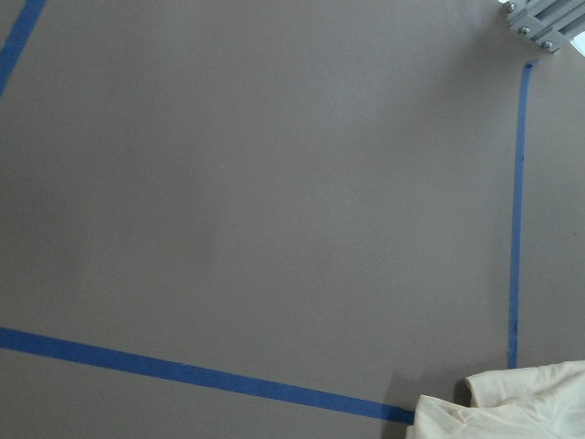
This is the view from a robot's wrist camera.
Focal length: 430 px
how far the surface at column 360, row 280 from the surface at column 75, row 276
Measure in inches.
Roughly 7.2 inches in a straight line.
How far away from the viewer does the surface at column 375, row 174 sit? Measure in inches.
I'd say 12.8 inches.
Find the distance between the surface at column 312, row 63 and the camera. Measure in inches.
Roughly 12.8 inches from the viewpoint.
